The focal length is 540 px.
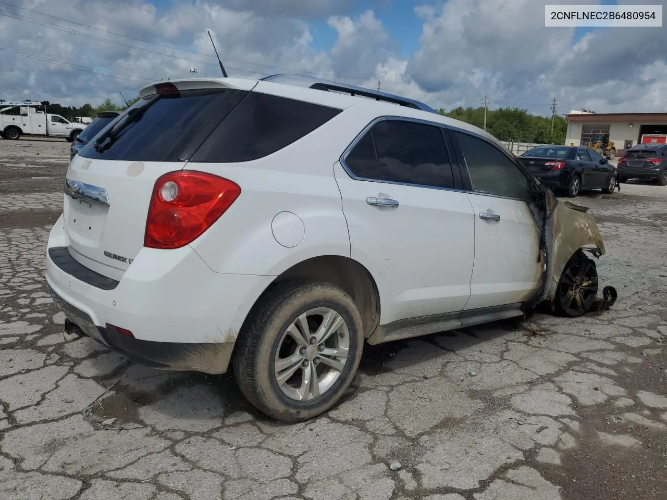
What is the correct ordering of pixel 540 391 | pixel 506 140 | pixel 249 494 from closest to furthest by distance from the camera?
pixel 249 494 < pixel 540 391 < pixel 506 140

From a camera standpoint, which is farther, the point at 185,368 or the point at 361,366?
the point at 361,366

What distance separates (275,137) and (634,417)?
8.32 feet

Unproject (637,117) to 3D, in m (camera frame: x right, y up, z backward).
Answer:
(27.26, 11.91, -48.69)

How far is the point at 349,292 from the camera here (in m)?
3.22

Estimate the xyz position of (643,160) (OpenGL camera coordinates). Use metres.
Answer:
(11.61, 3.34, -20.28)

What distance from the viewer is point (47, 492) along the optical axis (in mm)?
2295

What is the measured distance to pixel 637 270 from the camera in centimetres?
680

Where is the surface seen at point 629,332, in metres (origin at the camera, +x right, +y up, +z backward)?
(2.46, -0.68, -4.50)

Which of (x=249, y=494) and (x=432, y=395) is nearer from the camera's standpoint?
(x=249, y=494)

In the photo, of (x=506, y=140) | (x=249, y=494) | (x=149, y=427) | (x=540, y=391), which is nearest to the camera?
(x=249, y=494)

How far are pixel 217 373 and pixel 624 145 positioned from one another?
182 feet

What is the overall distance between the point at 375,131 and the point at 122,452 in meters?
2.17

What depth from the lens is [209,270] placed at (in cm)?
243

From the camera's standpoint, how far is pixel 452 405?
3160mm

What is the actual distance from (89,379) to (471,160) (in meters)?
2.88

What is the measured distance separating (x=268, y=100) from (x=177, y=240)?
2.98 ft

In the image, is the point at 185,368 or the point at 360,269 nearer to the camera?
the point at 185,368

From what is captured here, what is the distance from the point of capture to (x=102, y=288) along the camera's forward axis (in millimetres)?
2586

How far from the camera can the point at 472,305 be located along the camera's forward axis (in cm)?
375

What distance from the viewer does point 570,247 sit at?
452 centimetres

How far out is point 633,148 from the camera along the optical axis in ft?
68.8

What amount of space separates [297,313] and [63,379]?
1674 millimetres
